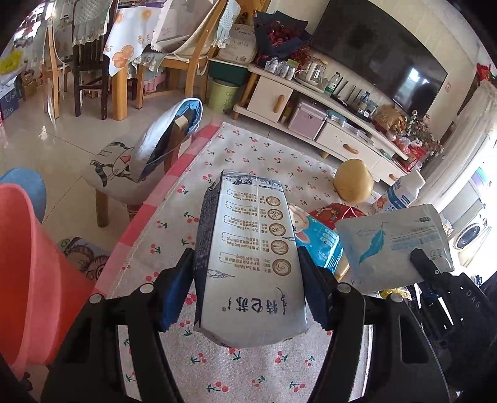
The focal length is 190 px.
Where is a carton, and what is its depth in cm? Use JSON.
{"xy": [248, 263], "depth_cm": 9.9}
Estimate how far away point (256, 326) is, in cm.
7.6
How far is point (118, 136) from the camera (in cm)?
90.8
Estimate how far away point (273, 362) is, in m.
0.131
